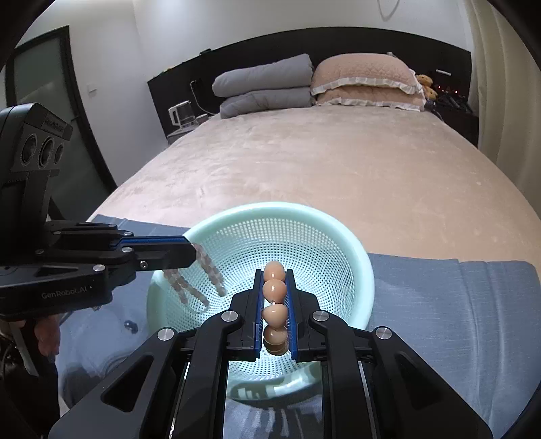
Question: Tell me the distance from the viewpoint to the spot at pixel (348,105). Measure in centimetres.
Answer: 95.3 cm

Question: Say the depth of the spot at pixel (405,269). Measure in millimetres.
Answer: 213 mm

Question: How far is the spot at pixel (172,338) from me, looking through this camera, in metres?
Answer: 0.062 m

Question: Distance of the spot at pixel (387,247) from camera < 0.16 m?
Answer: no

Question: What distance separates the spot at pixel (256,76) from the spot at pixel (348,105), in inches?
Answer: 21.6 in

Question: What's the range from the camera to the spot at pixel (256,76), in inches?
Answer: 38.4 in

